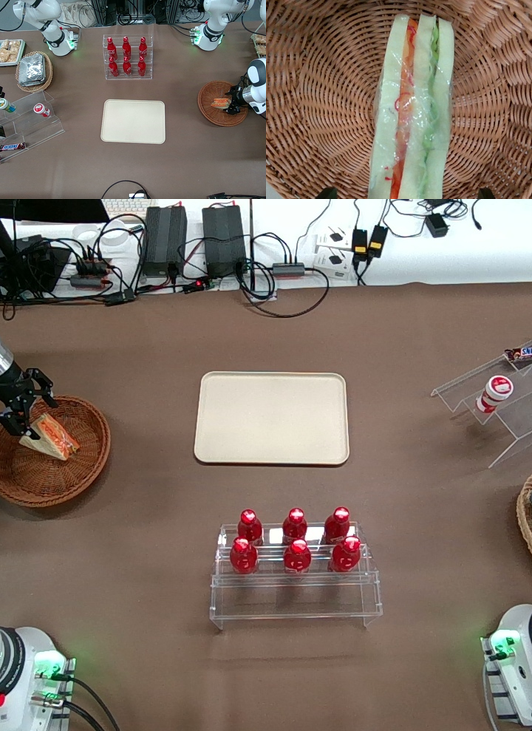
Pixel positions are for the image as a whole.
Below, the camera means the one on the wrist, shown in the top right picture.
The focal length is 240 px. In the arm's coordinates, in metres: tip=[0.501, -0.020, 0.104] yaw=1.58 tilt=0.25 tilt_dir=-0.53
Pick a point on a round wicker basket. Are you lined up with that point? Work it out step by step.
Round wicker basket: pixel (284, 75)
Where the gripper would land: (409, 192)
Error right in the picture: about -0.139 m
Error up in the picture: about 0.060 m
Picture right, in the arm's axes = (cos(yaw), sin(yaw)) = (cos(1.58), sin(1.58)) = (-0.009, 1.000)
Picture up, in the arm's axes = (-sin(yaw), cos(yaw)) = (-1.000, -0.009)
Move = error right * picture right + error up * picture up = -0.139 * (-0.009, 1.000) + 0.060 * (-1.000, -0.009) = (-0.059, -0.140) m
Target = tip + move = (0.501, -0.020) + (-0.059, -0.140) = (0.442, -0.160) m
Length of the move = sqrt((-0.059)^2 + (-0.140)^2) = 0.152 m
Lined up (within 0.02 m)? 0.152 >= 0.02, so no
